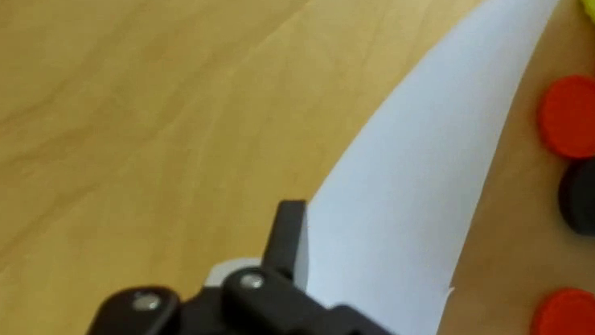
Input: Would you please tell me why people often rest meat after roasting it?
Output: Resting helps the meat hold on to its juices when it is sliced.
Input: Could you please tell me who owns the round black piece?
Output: I can't tell from the photo.
Input: depth of the long white paper strip at (419,167)
[mm]
Output: 201 mm
Input: how far away is the spot at pixel (10,146) from the long white paper strip at (419,167)
[mm]
Output: 124 mm
Input: How far does the camera sit from the spot at pixel (534,76) (mm)?
Output: 213 mm
Input: Is it more than 120 mm from the camera to the spot at pixel (8,255)? Return a boolean.
Output: True
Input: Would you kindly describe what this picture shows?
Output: A black gripper is seen over a light wooden surface with a curved white sheet, and round red and black pieces lie along the right side.
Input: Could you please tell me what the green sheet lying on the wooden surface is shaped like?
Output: The sheet is actually white rather than green, and it has a curved edge.
